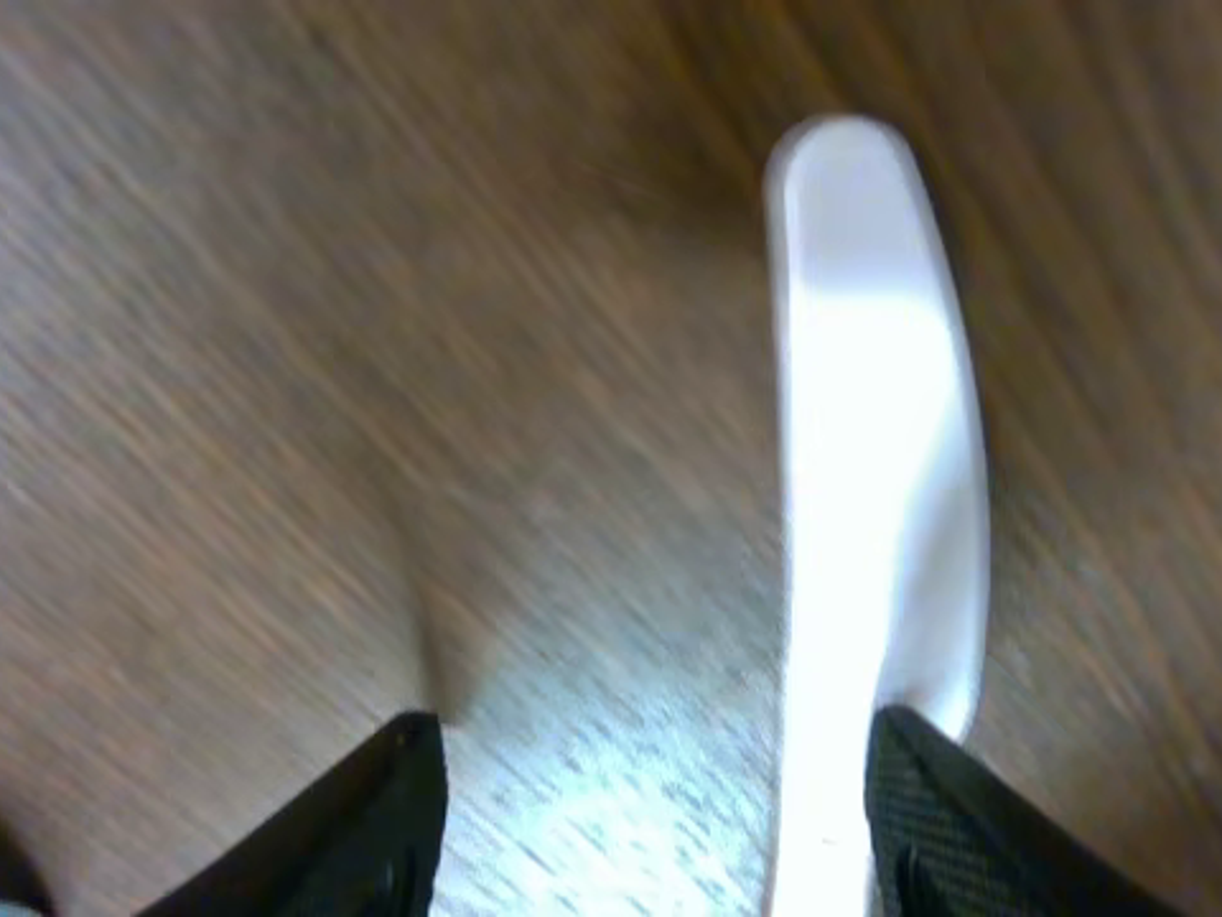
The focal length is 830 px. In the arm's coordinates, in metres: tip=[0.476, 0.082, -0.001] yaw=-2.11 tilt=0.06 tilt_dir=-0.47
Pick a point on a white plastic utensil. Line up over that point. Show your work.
White plastic utensil: at (877, 383)
Spot straight below the gripper: (656, 720)
Offset right in the picture ≈ 0.022 m
Offset up in the picture ≈ 0.043 m
Picture right, in the arm's axes = (cos(yaw), sin(yaw)) = (cos(-2.11), sin(-2.11)) = (-0.513, -0.858)
Picture up, in the arm's axes = (-sin(yaw), cos(yaw)) = (0.858, -0.513)
Move = offset right × picture right + offset up × picture up = 0.022 × (-0.513, -0.858) + 0.043 × (0.858, -0.513) = (0.026, -0.041) m
Goal = tip + move = (0.476, 0.082) + (0.026, -0.041) = (0.502, 0.041) m
Length of the move = √(0.026² + (-0.041)²) = 0.049 m
Lined up already (within 0.02 m)? 0.049 ≥ 0.02, so no
